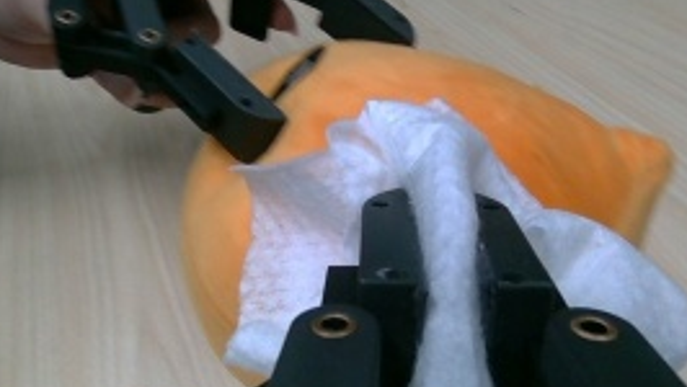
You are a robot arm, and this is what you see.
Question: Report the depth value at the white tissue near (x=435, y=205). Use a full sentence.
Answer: From the viewpoint of this photo, the white tissue near (x=435, y=205) is 0.093 m away.

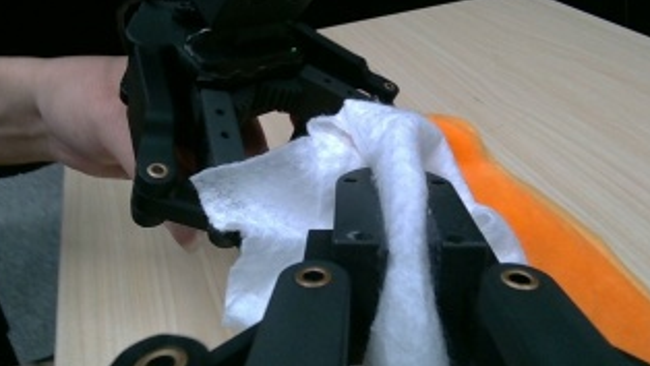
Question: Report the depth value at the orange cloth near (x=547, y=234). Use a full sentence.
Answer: From the viewpoint of this photo, the orange cloth near (x=547, y=234) is 0.269 m away.

